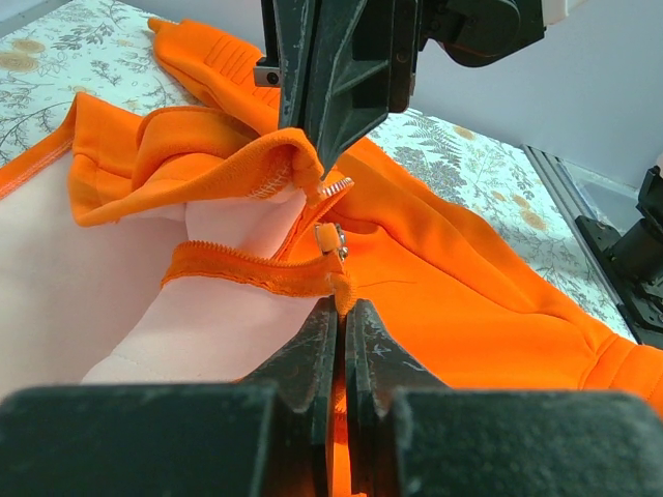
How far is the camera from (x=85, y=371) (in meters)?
0.251

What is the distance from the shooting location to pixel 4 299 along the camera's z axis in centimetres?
26.5

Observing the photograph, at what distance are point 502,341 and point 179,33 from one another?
1.699 feet

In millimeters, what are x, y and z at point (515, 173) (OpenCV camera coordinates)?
(284, -116, 672)

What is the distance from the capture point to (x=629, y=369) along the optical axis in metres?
0.362

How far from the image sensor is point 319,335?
0.105m

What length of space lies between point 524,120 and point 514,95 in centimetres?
5.2

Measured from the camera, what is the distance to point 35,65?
0.452 m

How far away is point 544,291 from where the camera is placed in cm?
42.9

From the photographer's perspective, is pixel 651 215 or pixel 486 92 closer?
pixel 651 215

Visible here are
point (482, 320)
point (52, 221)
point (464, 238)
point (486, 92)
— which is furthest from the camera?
point (486, 92)

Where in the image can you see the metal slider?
(330, 237)

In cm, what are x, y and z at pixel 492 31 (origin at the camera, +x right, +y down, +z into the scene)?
(9.6, -12.9, 25.9)

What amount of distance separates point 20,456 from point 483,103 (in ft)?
2.611

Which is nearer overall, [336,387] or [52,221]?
[336,387]

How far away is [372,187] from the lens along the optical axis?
15.71 inches

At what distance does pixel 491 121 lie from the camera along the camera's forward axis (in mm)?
751

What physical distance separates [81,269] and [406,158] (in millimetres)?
407
